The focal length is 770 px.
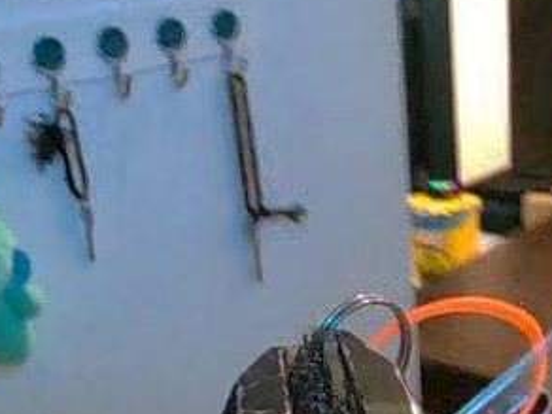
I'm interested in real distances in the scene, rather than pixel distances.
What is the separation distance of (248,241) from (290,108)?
80mm

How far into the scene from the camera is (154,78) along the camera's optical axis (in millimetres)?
406

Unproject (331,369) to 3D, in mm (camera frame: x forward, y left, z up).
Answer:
(93, -7, -20)

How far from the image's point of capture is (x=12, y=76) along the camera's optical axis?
14.19 inches

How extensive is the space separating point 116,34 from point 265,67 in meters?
0.09

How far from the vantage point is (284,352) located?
0.329 ft

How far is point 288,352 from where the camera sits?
10.0 cm

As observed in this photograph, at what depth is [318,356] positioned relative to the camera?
0.10 meters

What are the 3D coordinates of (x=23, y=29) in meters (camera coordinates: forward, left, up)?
(0.364, 0.119, 0.083)

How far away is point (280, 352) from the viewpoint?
0.328ft

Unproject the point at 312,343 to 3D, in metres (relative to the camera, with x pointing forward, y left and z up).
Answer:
(0.101, -0.005, -0.018)

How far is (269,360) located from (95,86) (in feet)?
1.03

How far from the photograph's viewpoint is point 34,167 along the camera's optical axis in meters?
0.37

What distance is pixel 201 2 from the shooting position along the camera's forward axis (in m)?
0.42

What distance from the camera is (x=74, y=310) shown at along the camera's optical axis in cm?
37.4
